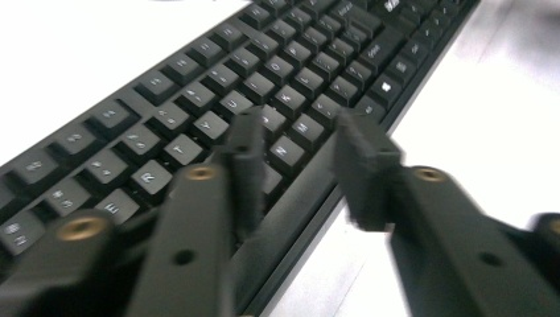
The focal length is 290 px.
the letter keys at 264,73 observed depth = 17.0 cm.
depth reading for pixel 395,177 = 8.3 cm.
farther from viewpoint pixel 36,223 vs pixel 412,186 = Pixel 36,223.
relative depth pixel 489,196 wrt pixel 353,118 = 6.0 cm.
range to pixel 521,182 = 17.2 cm.
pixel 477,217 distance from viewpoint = 6.4 cm.
